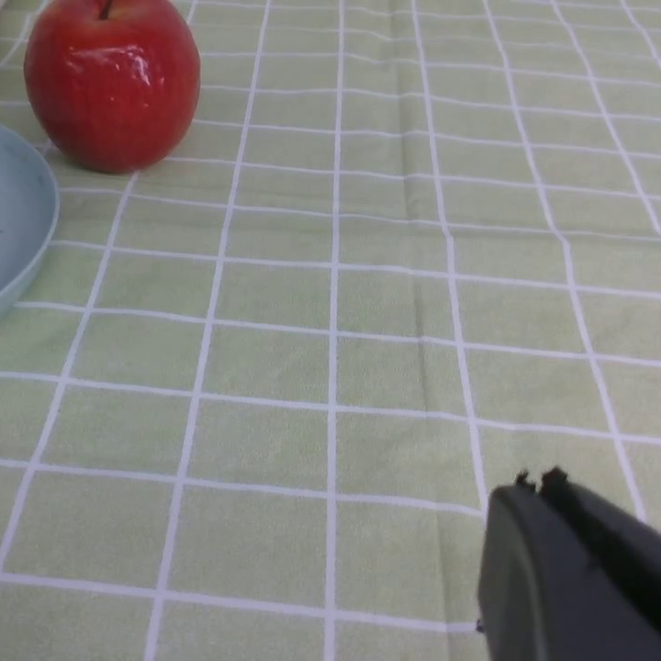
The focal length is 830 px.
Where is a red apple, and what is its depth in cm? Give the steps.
Location: (110, 62)
Opposite edges: (27, 86), (199, 86)
Size in the image = 199 − 27 = 172 px
Actual size ≈ 7.6 cm
Distance = focal length × actual size ÷ size in the image = 830 × 7.6 ÷ 172 = 36.7 cm
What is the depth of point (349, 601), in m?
0.233
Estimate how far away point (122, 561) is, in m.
0.242
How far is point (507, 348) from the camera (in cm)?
30.9
